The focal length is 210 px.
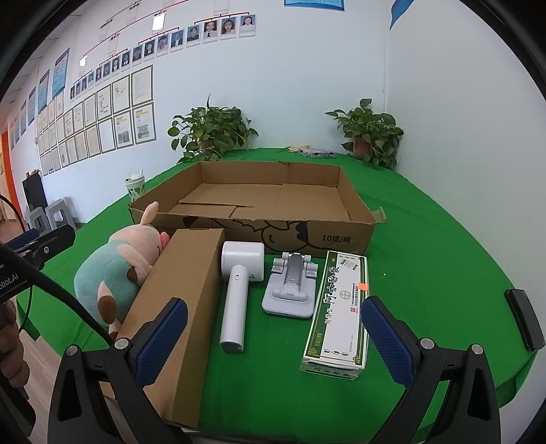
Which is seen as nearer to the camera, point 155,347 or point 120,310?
point 155,347

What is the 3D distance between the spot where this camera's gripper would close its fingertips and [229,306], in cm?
11.0

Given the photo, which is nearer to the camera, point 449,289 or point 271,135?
point 449,289

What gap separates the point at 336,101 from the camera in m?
1.147

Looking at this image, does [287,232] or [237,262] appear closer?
[237,262]

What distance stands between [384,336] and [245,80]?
1.561 meters

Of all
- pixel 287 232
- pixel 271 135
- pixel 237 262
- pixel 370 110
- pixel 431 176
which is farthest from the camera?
pixel 271 135

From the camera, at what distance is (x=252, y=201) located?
1.804 ft

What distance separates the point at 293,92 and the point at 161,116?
1.033m

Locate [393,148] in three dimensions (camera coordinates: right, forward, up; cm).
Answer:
(69.1, 98.8, 52.7)

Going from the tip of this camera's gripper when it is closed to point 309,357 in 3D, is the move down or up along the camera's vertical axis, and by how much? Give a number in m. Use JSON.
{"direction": "down", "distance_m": 0.067}

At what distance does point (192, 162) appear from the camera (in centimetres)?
108.2

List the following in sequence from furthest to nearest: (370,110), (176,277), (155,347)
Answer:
(370,110)
(176,277)
(155,347)

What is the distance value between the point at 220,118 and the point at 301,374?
1312mm

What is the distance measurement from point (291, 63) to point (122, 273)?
149.8 cm

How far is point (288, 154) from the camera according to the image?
44.81 inches

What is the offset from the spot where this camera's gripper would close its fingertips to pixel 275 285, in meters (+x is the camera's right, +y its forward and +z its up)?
(0.001, 0.145, -0.024)

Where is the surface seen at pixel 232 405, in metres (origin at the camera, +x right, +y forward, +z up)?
(-0.039, 0.151, -0.157)

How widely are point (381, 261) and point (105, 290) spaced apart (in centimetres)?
41.1

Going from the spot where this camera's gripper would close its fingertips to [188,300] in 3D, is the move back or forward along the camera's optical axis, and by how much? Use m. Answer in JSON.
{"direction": "forward", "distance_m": 0.065}

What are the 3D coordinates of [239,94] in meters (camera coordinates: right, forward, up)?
(-0.237, 1.188, 1.002)

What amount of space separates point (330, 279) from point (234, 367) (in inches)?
6.04

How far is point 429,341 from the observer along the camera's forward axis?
2.34 inches

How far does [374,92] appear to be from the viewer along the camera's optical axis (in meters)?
1.055

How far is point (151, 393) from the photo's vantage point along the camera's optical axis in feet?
0.347

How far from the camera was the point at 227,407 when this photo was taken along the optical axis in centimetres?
14.9

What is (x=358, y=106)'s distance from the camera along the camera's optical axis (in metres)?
1.139
